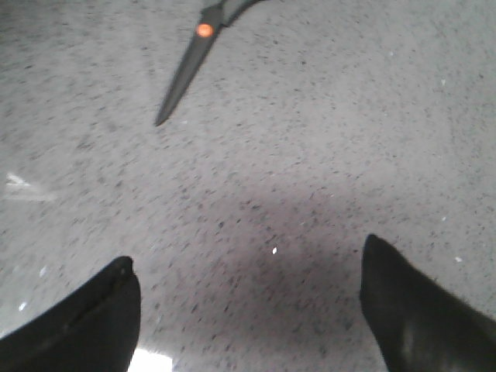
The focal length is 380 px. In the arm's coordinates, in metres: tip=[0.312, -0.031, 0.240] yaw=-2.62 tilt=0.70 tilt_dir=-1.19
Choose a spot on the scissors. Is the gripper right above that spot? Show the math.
Scissors: pixel (219, 13)
Where the gripper would land: (230, 297)
Offset right in the picture: about -0.009 m
Offset up in the picture: about 0.212 m
Picture right, in the arm's axes = (cos(yaw), sin(yaw)) = (cos(-2.62), sin(-2.62)) = (-0.867, -0.498)
Picture up, in the arm's axes = (-sin(yaw), cos(yaw)) = (0.498, -0.867)
Move = offset right * picture right + offset up * picture up = -0.009 * (-0.867, -0.498) + 0.212 * (0.498, -0.867) = (0.113, -0.179) m
Goal = tip + move = (0.312, -0.031) + (0.113, -0.179) = (0.425, -0.210) m
Distance to move = sqrt(0.113^2 + (-0.179)^2) = 0.212 m
Lined up (within 0.02 m)? 0.212 >= 0.02, so no
